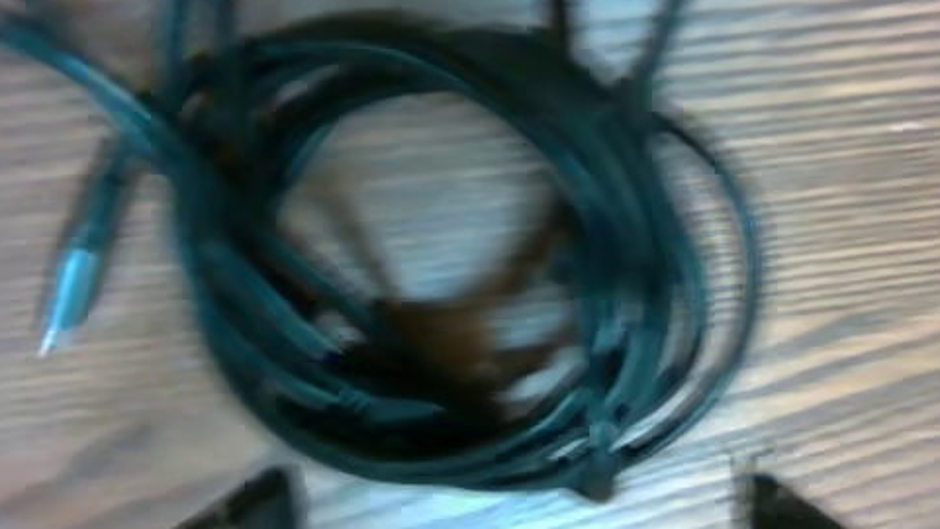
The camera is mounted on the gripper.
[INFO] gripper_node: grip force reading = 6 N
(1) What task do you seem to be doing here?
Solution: Possibly picking up or handling a coiled cable.
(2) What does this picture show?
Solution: It shows a blurry close-up of a dark coiled cable on a surface with a wood grain.
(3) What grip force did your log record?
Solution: 6 N
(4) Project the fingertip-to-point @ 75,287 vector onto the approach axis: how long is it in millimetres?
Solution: Depth-wise, along the approach, the point @ 75,287 lies in front of the fingers by 51 millimetres.
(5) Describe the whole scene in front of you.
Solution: A dark, bluish-black cable lies coiled in a rough ring on a wood-grain surface, with a shiny-tipped end sticking out at the left. Something brownish and blurry shows inside the loop. Dark, blurry shapes poke in at the bottom edge of the view, and the whole picture is soft and out of focus.
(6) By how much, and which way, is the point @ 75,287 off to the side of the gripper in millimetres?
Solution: Taken left-right from the claw, the point @ 75,287 is located 98 millimetres to the left.
